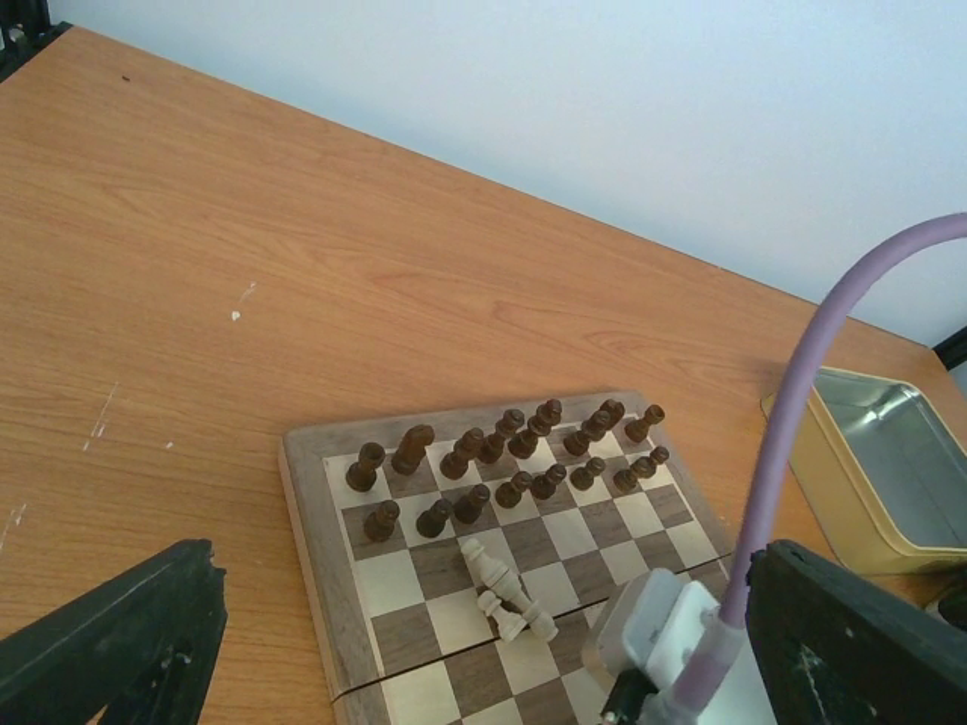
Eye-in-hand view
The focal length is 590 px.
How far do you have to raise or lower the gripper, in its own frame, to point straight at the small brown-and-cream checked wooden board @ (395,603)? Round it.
0.17 m down.

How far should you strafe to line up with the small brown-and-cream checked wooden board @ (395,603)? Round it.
0.05 m left.

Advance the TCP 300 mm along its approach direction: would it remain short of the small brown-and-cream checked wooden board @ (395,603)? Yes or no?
No.

